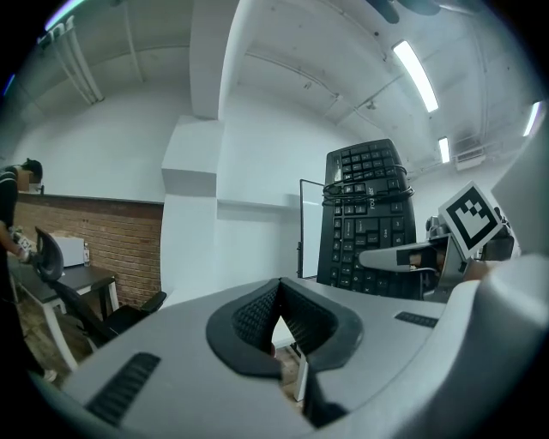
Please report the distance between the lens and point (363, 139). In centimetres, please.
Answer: 205.6
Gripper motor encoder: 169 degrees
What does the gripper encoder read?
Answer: The gripper motor encoder reads 169 degrees.
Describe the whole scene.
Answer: A wide-angle camera on a gripper looks out over its grey body and black fingers, with a black keyboard upright on the right beside a black-and-white square marker. Behind it is a room with white walls, a brick section, and bright ceiling lights. On the left, a person in dark clothes and a cap stands near a desk and a black chair.
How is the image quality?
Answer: The image is brightly lit but slightly soft, with strong fisheye distortion and dark corners.
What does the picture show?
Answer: A fisheye view from a gripper shows a black keyboard with a cable wrapped around it, held up in a white-walled room.
